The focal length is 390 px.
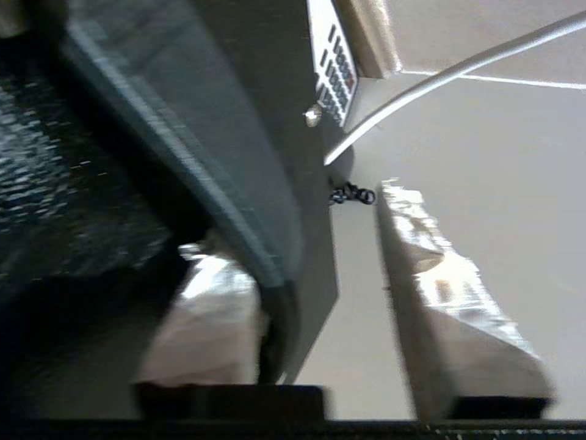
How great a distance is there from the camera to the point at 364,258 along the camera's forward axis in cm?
43.4

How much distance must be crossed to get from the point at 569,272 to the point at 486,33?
0.789 feet

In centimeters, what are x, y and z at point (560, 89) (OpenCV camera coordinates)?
(26.7, -13.1, 39.9)

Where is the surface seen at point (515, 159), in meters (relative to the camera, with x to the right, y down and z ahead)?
(0.221, -0.061, 0.397)

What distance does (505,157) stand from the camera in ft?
1.313

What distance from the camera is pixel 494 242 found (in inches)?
15.20

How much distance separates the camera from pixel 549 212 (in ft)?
1.231

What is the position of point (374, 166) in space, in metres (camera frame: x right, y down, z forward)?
(0.093, -0.062, 0.456)

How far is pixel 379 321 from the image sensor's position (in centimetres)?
41.5

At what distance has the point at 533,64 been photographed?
1.298ft

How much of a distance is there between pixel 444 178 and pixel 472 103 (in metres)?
0.087

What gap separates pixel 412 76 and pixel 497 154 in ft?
0.451

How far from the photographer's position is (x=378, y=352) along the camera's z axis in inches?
16.14

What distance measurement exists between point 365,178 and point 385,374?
0.694ft

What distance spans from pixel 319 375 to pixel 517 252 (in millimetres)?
237

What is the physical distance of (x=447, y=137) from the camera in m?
0.427

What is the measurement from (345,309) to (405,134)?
0.207 meters

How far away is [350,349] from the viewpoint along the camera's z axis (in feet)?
1.387
